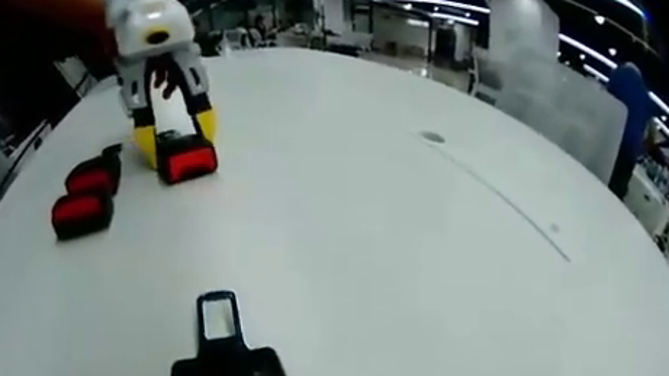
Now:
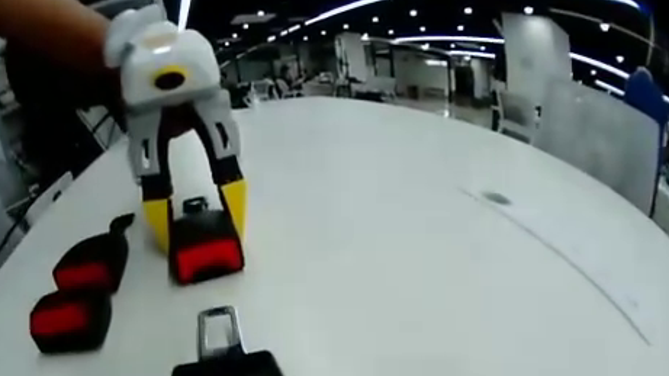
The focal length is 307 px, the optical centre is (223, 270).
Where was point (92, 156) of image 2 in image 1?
[70, 103]
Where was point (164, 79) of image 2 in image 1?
[154, 36]
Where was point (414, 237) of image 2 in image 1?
[354, 157]
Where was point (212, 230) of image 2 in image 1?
[190, 144]
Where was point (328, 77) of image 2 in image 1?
[303, 29]
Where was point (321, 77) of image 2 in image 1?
[296, 28]
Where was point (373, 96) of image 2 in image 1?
[348, 50]
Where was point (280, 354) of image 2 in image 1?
[245, 223]
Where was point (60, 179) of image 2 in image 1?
[38, 128]
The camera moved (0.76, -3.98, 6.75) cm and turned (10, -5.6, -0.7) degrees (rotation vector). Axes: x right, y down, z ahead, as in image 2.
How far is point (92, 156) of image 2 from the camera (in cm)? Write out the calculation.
Same point in image 1: (70, 103)
Lens distortion: too large to triangulate
Depth by eye ≈ 102.2 cm
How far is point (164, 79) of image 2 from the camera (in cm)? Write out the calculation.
Same point in image 1: (154, 36)
Lens distortion: too large to triangulate
Depth by eye ≈ 18.3 cm
